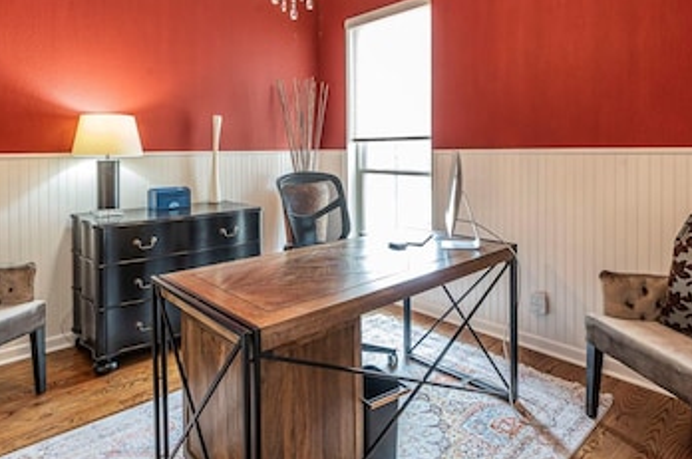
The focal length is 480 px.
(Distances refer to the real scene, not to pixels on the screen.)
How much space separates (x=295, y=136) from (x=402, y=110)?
0.97 metres

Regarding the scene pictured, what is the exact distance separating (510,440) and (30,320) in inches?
87.1

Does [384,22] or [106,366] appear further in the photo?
[384,22]

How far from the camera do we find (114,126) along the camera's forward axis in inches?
108

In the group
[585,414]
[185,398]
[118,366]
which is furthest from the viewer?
[118,366]

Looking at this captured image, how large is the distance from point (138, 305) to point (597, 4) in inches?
121

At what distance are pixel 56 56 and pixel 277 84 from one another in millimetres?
1679

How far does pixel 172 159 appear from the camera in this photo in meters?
3.42

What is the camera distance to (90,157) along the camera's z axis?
2998mm

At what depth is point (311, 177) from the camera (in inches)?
129

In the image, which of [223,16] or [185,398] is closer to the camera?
[185,398]

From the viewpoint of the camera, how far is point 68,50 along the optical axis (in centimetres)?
282

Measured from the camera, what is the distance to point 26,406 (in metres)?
2.40

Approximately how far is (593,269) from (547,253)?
0.26m

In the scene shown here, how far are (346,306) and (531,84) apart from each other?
2081 millimetres

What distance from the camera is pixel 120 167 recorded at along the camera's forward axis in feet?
10.3

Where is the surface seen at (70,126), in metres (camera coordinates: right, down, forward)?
(-1.75, -0.67, 2.92)

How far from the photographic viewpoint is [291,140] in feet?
13.4

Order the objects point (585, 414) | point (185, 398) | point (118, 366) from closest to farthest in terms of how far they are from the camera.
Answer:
1. point (185, 398)
2. point (585, 414)
3. point (118, 366)

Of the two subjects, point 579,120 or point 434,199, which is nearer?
point 579,120

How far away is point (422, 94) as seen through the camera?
353 cm

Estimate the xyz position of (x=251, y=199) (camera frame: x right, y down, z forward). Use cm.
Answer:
(-79, -28, 393)

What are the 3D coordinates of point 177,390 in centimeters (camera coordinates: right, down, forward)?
(-87, 79, 261)
